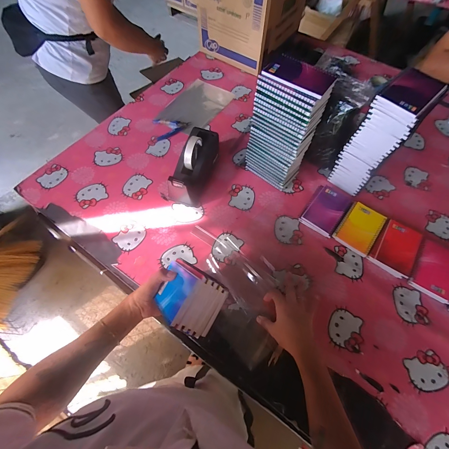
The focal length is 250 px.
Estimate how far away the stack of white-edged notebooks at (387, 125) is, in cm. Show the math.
Opposite edges: (426, 75), (336, 187)
Real size across the view ≈ 35.3 cm
Size in the image = √((426 − 336)² + (187 − 75)²) = 144 px
Depth = focal length × real size / size in the image = 250 × 35.3 / 144 = 61.3 cm
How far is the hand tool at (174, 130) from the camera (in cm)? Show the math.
Opposite edges: (156, 141), (188, 123)
Real size across the view ≈ 11.9 cm
Size in the image = √((188 − 156)² + (141 − 123)²) = 37 px
Depth = focal length × real size / size in the image = 250 × 11.9 / 37 = 80.4 cm
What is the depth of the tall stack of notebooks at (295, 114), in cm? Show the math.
Opposite edges: (306, 63), (260, 177)
Real size across the view ≈ 30.8 cm
Size in the image = √((306 − 260)² + (177 − 63)²) = 123 px
Depth = focal length × real size / size in the image = 250 × 30.8 / 123 = 62.6 cm
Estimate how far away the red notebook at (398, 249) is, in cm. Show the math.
Opposite edges: (410, 228), (386, 271)
Real size across the view ≈ 11.9 cm
Size in the image = √((410 − 386)² + (271 − 228)²) = 49 px
Depth = focal length × real size / size in the image = 250 × 11.9 / 49 = 60.7 cm
